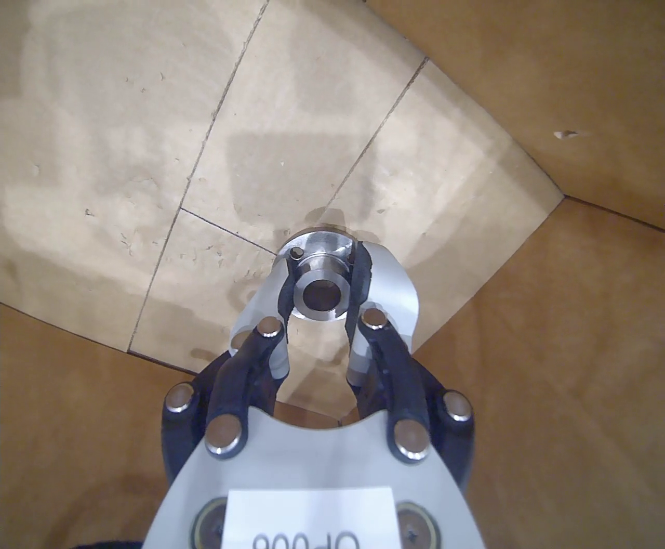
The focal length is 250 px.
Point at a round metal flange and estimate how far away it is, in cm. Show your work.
Location: (322, 252)
Endpoints: (307, 318), (318, 227)
Size in the image = √((318 - 307)² + (318 - 227)²) = 92 px
True size ≈ 4.5 cm
Depth = focal length · true size / size in the image = 250 · 4.5 / 92 = 12.2 cm
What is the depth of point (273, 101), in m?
0.099
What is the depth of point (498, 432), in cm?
11.0
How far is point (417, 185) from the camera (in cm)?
11.8
